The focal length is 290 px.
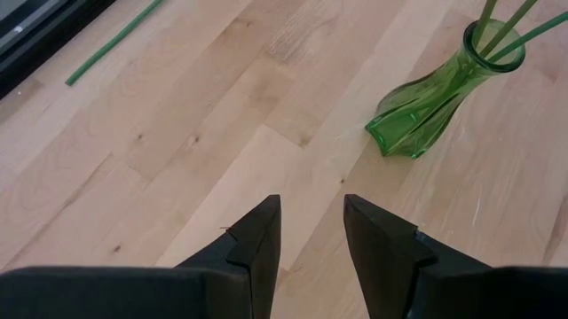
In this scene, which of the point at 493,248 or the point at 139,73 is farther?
the point at 139,73

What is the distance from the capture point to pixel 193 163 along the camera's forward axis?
26.1 cm

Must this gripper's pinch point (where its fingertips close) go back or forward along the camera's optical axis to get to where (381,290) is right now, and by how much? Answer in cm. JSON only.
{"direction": "back", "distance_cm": 3.5}

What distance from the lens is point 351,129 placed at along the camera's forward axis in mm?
281

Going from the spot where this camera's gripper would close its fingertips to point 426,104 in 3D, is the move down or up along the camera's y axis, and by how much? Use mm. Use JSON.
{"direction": "up", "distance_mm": 64}

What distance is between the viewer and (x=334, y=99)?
289 millimetres

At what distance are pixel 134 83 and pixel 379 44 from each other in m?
0.26

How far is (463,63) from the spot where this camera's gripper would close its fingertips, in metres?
0.14

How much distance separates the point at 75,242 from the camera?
23.4cm

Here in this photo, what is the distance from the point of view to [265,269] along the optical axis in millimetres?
76

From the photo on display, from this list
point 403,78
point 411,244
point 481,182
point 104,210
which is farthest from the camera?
point 403,78

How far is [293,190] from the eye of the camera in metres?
0.26

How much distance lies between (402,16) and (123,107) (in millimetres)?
315

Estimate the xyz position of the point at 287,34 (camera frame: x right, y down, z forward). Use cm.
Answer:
(0.2, -13.8, 30.8)

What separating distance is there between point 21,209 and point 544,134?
1.636 ft

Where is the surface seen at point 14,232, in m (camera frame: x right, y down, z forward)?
(-0.222, 0.057, 0.233)

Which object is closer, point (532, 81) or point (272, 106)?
point (272, 106)

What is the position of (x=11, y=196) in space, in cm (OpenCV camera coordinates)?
(-23.2, 2.9, 24.1)

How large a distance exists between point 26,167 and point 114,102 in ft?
0.30

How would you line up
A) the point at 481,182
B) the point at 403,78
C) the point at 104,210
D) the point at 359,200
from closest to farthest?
the point at 359,200 < the point at 104,210 < the point at 481,182 < the point at 403,78

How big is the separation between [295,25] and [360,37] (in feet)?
0.24

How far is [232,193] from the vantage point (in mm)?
255

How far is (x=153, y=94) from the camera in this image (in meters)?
0.28

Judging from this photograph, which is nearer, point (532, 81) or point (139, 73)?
point (139, 73)

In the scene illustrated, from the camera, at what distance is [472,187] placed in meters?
0.27

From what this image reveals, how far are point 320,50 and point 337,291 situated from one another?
0.776 feet

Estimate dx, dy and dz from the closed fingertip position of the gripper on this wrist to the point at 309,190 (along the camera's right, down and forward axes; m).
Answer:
(0.011, 0.006, 0.152)
